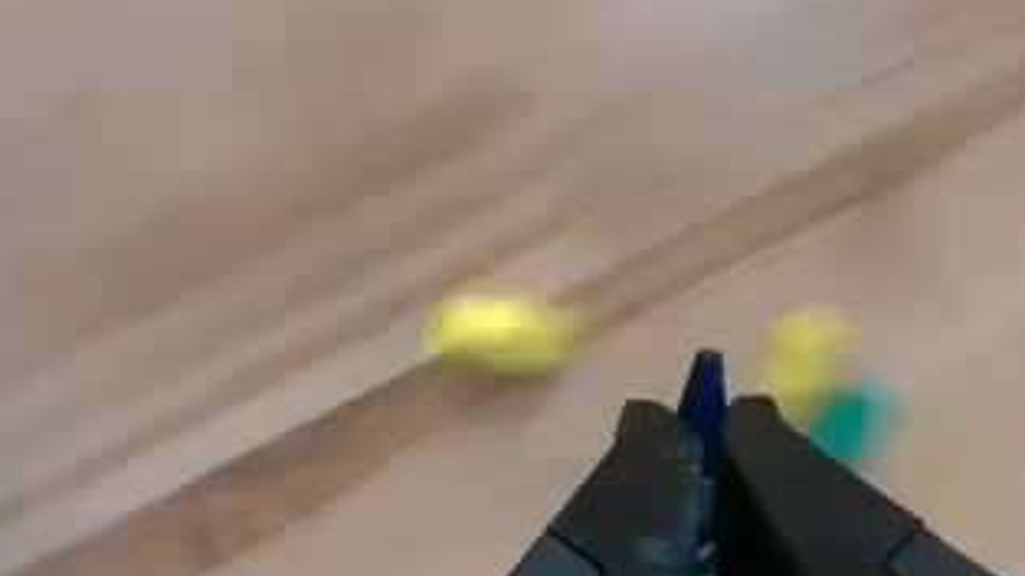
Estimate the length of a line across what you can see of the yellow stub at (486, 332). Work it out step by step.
Real size ≈ 2.5 cm
Edge pixels: (431, 327), (574, 342)
Size in the image = √((574 - 431)² + (342 - 327)²) = 144 px
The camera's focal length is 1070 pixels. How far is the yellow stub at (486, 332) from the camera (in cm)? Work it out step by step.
Distance from the camera = focal length · real size / size in the image = 1070 · 2.5 / 144 = 18.6 cm
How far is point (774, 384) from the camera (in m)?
0.199
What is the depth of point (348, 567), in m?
0.188
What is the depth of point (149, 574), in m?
0.181
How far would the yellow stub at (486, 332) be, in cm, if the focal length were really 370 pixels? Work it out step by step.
Distance from the camera = focal length · real size / size in the image = 370 · 2.5 / 144 = 6.4 cm
